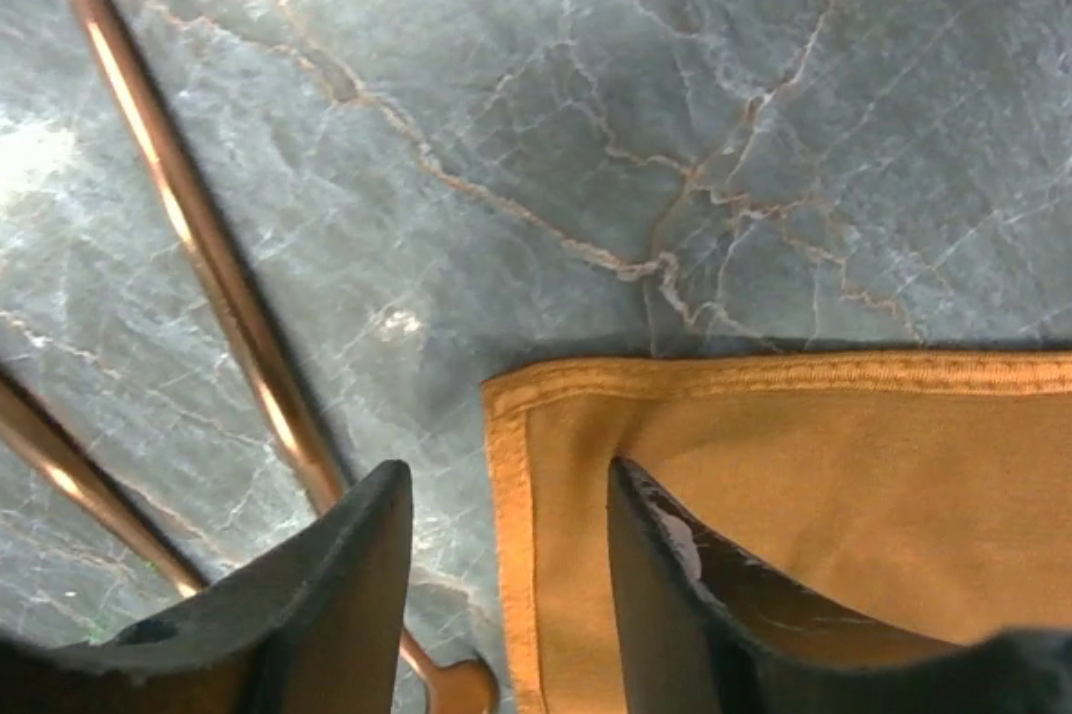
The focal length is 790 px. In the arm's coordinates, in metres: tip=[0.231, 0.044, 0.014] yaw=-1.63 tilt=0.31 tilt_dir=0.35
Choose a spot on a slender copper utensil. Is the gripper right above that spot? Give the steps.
Slender copper utensil: at (462, 684)
Spot straight below the gripper: (510, 454)
Error right in the image ≈ -0.012 m
Error up in the image ≈ -0.071 m
Image right, in the arm's axes = (cos(yaw), sin(yaw)) = (cos(-1.63), sin(-1.63)) = (-0.059, -0.998)
Image up, in the arm's axes = (-sin(yaw), cos(yaw)) = (0.998, -0.059)
Move = error right × image right + error up × image up = -0.012 × (-0.059, -0.998) + (-0.071) × (0.998, -0.059) = (-0.070, 0.016) m
Target = tip + move = (0.231, 0.044) + (-0.070, 0.016) = (0.161, 0.060) m
Length of the move = √((-0.070)² + 0.016²) = 0.072 m
Lined up (within 0.02 m)? 0.072 ≥ 0.02, so no
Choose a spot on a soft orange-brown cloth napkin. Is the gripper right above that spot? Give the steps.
Soft orange-brown cloth napkin: at (976, 489)
Spot straight below the gripper: (510, 454)
Error right in the image ≈ 0.089 m
Error up in the image ≈ -0.001 m
Image right, in the arm's axes = (cos(yaw), sin(yaw)) = (cos(-1.63), sin(-1.63)) = (-0.059, -0.998)
Image up, in the arm's axes = (-sin(yaw), cos(yaw)) = (0.998, -0.059)
Move = error right × image right + error up × image up = 0.089 × (-0.059, -0.998) + (-0.001) × (0.998, -0.059) = (-0.006, -0.089) m
Target = tip + move = (0.231, 0.044) + (-0.006, -0.089) = (0.225, -0.045) m
Length of the move = √((-0.006)² + (-0.089)²) = 0.089 m
Lined up (within 0.02 m)? 0.089 ≥ 0.02, so no
